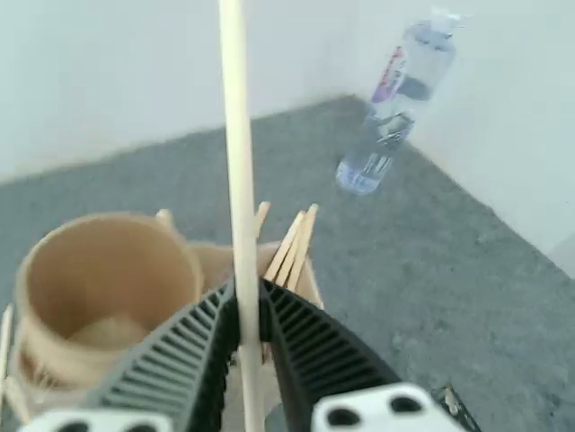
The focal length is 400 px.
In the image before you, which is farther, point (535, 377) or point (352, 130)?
point (352, 130)

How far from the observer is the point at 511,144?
0.57 metres

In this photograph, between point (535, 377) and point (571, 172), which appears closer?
point (535, 377)

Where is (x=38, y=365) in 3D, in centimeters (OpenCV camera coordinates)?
(-10.2, 6.1, 16.8)

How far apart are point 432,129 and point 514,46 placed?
0.521 ft

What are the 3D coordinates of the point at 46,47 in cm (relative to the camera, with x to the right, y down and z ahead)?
(-21.7, -15.3, 36.8)

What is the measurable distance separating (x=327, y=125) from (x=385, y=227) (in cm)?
21.0

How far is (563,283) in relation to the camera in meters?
0.54

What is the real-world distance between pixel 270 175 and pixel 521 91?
0.35 m

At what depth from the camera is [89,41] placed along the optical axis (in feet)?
1.28

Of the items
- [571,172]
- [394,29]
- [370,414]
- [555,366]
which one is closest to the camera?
[370,414]

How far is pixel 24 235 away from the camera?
385 mm

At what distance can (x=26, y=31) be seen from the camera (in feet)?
1.15

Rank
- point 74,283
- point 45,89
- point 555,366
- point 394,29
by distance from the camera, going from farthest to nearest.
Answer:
point 394,29, point 555,366, point 45,89, point 74,283

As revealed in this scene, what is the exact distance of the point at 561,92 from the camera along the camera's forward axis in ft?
1.65

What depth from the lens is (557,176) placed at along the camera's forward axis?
53.7 centimetres

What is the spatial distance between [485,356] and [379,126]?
284 mm

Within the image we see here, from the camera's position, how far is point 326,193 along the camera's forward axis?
1.763ft

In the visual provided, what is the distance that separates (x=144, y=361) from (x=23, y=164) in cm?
42.7

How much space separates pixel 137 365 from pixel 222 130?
0.51m

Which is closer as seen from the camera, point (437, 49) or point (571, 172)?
point (437, 49)

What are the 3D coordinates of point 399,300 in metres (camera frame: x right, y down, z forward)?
(0.126, 0.092, 0.451)

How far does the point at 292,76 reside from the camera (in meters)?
0.61
